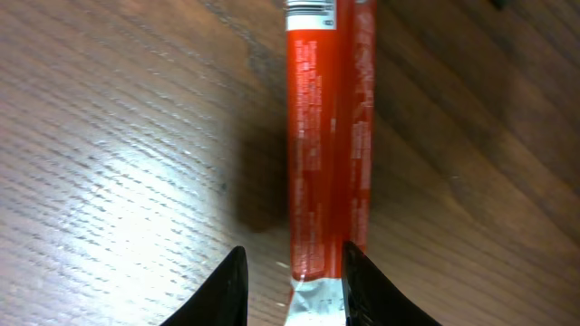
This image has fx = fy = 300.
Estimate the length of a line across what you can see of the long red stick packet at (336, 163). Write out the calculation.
Actual size ≈ 2.9 cm
Endpoints: (289, 163), (370, 163)
Apparent size = 370 − 289 = 81 px
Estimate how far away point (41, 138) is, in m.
0.09
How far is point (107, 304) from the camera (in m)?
0.11
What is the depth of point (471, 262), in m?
0.13
